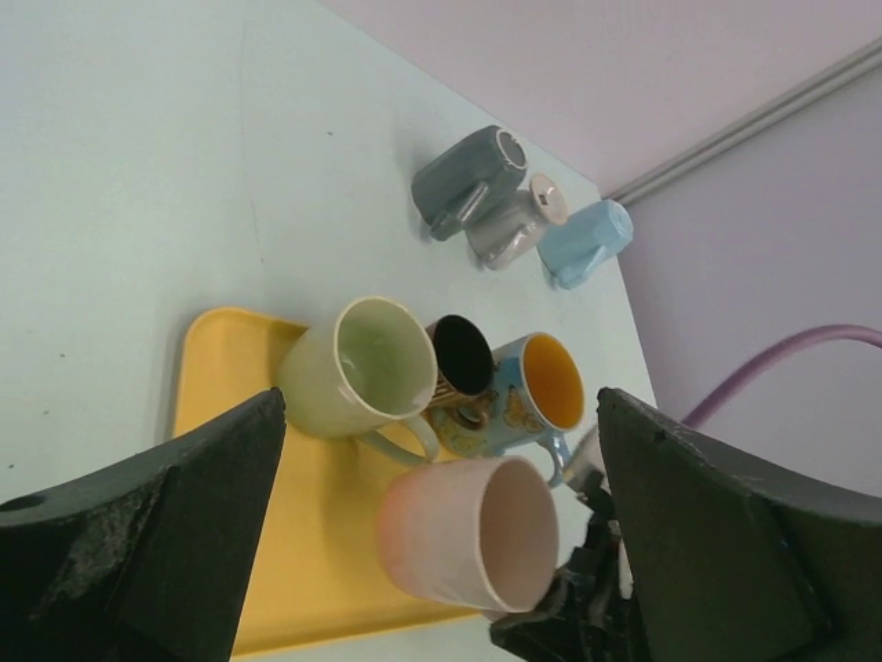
### Give the position of the mug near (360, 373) in the camera frame (x right, y down, z forward), in cm.
[-6.9, 3.0, 43.6]

